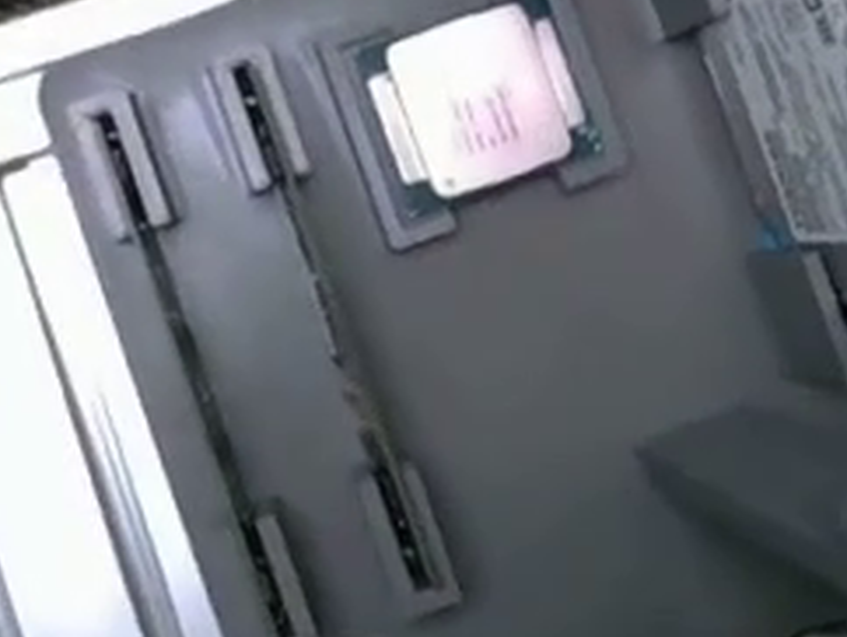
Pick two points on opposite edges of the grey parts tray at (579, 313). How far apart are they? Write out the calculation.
Real span: about 16.3 cm
Edge pixels: (161, 440), (753, 235)
Apparent span = sqrt((753 - 161)^2 + (440 - 235)^2) = 626 px
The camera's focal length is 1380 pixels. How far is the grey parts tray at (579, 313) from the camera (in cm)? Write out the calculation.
Distance = focal length * real span / apparent span = 1380 * 16.3 / 626 = 35.9 cm
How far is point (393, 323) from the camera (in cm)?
35.6
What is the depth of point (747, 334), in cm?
35.9
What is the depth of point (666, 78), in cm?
36.2
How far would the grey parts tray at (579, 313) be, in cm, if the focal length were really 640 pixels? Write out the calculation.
Distance = focal length * real span / apparent span = 640 * 16.3 / 626 = 16.7 cm
